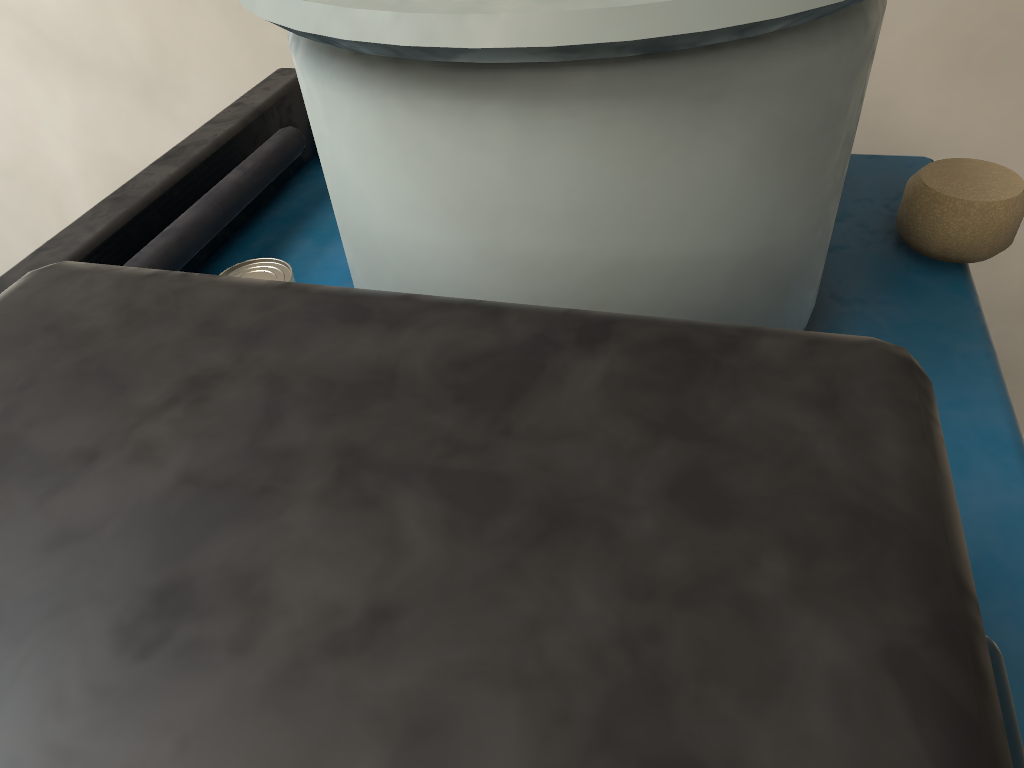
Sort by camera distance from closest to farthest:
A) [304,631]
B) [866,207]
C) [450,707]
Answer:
[450,707] < [304,631] < [866,207]

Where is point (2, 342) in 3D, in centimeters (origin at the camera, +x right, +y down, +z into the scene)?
(-26.8, -2.2, 38.7)

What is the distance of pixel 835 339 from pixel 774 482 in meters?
0.098

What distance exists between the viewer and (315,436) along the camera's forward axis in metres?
0.316

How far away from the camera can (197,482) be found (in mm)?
301

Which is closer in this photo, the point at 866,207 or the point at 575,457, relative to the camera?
the point at 575,457

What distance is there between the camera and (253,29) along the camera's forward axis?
4.809ft

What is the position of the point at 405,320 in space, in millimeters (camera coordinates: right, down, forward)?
(-54, -32, 373)

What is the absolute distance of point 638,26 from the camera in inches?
15.88

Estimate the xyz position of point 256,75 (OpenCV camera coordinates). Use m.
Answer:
(-0.532, -0.642, 1.532)

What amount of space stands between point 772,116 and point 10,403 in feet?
1.560

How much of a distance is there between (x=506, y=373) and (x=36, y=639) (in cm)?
20.3

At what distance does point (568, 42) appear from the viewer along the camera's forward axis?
40.7 centimetres

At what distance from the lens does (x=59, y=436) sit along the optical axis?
32.9 centimetres

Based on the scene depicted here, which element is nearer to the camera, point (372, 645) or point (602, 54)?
point (372, 645)

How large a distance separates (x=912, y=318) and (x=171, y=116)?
1.580 meters

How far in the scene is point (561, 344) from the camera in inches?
13.71

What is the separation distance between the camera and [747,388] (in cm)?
31.6

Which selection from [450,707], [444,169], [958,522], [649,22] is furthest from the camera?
[444,169]

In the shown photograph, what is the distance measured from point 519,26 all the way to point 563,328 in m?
0.181

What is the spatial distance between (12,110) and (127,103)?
0.346 m

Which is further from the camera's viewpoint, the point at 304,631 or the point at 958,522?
the point at 958,522

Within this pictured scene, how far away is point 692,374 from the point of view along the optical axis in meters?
0.325
